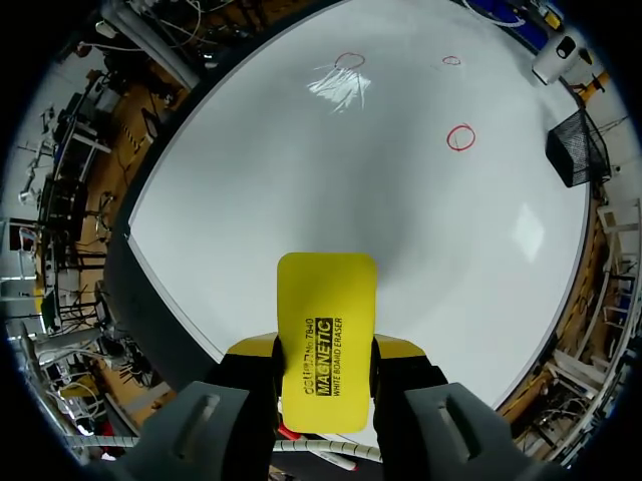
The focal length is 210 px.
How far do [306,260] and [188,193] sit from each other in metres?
0.202

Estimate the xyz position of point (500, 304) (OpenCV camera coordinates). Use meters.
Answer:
(0.179, 0.061, 0.157)

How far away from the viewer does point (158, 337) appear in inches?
8.19

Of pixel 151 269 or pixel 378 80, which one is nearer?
pixel 378 80

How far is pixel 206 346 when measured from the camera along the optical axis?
19.6 centimetres

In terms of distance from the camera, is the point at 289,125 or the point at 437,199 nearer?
the point at 437,199

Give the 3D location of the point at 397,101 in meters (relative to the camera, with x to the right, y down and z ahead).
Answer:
(0.076, -0.153, 0.178)

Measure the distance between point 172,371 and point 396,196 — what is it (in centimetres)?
36.6

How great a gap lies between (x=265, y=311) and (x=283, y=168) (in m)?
0.136

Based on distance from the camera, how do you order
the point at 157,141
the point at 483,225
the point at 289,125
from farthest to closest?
1. the point at 157,141
2. the point at 289,125
3. the point at 483,225

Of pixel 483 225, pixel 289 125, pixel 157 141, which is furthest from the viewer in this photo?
pixel 157 141

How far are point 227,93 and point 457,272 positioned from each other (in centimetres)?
34.3

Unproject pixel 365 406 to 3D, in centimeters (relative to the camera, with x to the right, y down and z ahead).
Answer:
(2.0, 8.0, 8.1)

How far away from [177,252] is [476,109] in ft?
1.305

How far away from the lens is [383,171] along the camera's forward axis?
17.8 cm

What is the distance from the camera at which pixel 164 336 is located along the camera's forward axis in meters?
0.206

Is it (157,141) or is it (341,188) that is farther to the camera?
(157,141)

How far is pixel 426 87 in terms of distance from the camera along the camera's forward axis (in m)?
0.174

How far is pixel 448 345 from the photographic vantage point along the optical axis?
0.163 m

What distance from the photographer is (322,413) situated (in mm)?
79

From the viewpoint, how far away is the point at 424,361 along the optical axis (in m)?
0.069

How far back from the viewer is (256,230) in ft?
0.627

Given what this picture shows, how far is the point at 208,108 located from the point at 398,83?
245 mm
